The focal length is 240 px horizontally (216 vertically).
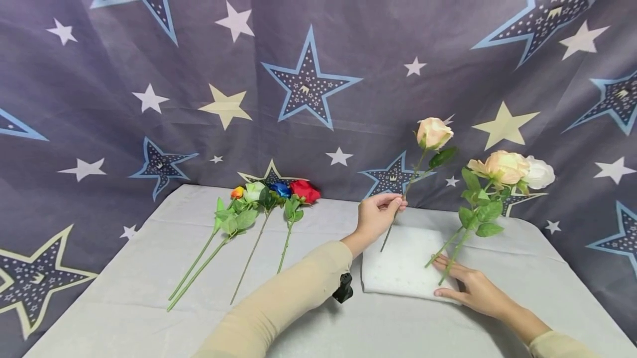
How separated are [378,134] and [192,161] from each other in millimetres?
485

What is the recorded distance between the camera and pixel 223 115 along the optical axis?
1.791 ft

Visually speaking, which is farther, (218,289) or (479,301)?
(218,289)

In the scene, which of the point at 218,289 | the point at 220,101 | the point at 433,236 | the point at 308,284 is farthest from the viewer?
the point at 433,236

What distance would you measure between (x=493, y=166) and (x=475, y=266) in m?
0.255

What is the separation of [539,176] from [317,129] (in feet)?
1.510

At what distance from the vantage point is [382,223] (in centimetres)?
42.3

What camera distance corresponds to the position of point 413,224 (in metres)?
0.626

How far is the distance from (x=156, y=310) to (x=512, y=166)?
27.30 inches

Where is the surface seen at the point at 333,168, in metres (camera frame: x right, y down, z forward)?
(0.022, -0.030, 0.619)

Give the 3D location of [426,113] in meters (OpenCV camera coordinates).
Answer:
(0.197, -0.141, 0.464)

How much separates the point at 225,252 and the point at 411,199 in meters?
0.500

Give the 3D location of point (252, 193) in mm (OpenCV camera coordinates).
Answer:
(-189, 43, 629)

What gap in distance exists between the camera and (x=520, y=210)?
655 millimetres

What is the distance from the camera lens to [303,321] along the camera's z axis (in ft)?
1.412

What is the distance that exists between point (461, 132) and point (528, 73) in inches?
6.09

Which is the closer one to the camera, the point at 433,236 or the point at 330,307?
the point at 330,307

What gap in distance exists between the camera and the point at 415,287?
478 millimetres

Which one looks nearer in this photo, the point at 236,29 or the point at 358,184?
the point at 236,29

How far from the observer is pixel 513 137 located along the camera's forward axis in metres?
0.501

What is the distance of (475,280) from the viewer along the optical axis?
1.429 ft

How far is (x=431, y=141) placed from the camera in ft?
1.360

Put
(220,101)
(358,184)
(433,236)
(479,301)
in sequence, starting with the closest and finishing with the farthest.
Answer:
(479,301) → (220,101) → (433,236) → (358,184)
